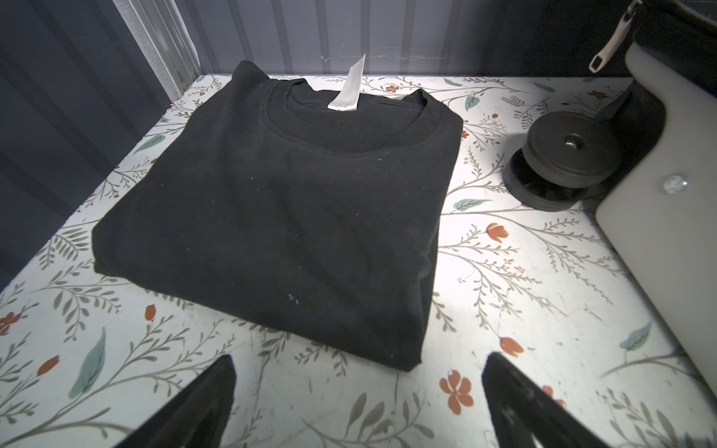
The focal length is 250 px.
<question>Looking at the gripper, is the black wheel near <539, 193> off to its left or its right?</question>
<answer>right</answer>
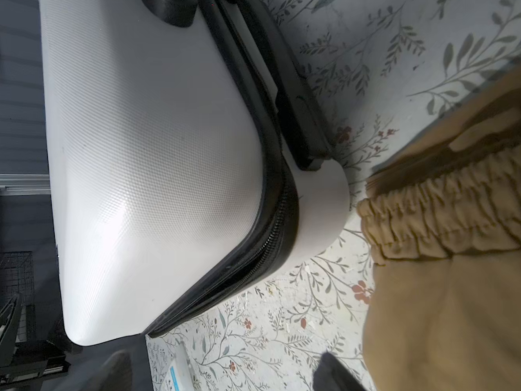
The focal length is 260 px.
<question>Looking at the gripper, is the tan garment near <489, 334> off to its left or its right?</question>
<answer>right</answer>
